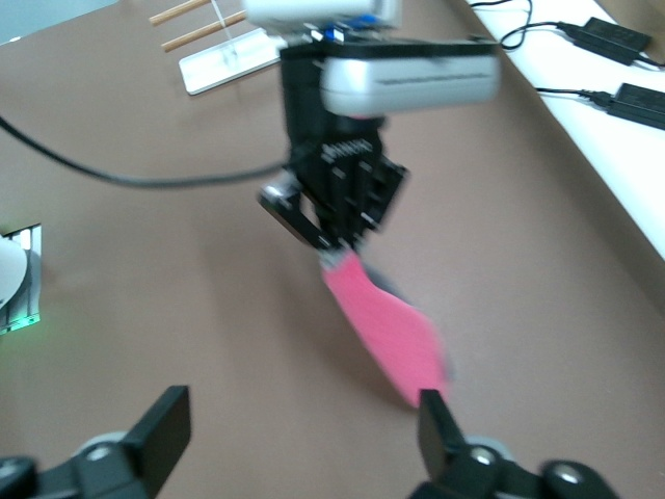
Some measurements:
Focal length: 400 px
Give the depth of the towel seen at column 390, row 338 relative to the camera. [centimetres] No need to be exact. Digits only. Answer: 41
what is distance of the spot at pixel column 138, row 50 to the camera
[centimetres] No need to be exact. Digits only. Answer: 90
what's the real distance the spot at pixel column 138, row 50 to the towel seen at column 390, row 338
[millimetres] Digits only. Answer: 886
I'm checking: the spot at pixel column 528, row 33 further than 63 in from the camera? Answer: No
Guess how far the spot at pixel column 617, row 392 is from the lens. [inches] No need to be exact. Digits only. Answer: 20
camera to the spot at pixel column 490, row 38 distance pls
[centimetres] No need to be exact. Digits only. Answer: 77
